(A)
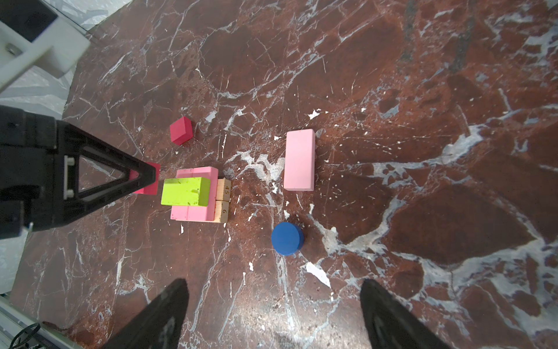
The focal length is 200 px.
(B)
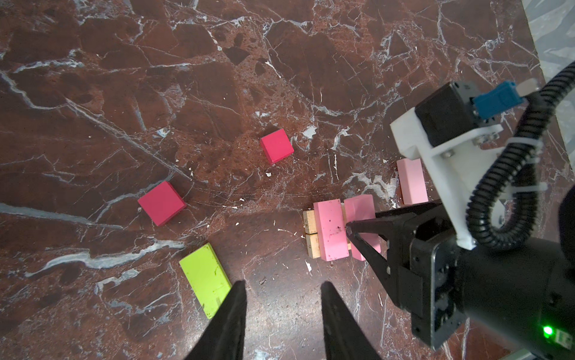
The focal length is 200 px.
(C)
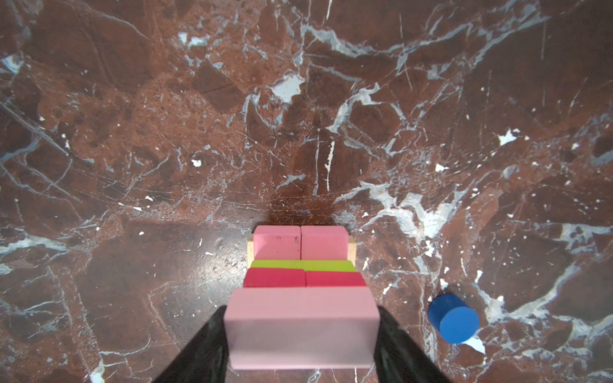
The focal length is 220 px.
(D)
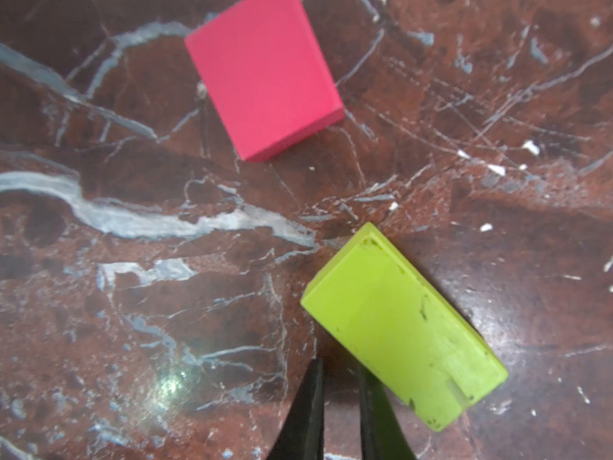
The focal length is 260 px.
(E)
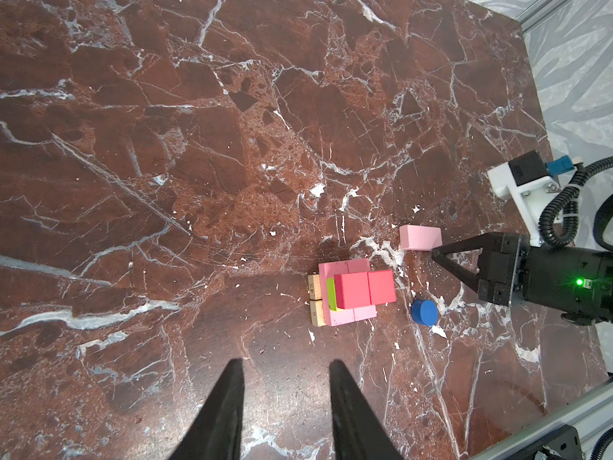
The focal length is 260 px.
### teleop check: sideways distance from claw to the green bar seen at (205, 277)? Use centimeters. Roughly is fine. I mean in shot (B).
8 to the left

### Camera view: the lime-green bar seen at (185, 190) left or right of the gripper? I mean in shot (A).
left

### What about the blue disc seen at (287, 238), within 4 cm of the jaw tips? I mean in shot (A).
no

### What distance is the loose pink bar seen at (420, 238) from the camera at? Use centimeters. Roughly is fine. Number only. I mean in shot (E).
35

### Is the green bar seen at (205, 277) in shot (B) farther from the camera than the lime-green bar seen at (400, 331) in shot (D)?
yes

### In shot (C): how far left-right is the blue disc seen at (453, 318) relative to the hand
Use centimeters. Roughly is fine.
12 to the right

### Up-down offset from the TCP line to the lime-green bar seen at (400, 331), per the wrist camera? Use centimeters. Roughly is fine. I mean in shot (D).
3 up

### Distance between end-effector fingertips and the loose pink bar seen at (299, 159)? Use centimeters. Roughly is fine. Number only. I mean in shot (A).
13

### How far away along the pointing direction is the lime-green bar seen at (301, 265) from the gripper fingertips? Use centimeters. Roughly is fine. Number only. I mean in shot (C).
3

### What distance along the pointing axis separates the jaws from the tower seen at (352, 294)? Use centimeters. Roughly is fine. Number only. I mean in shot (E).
13

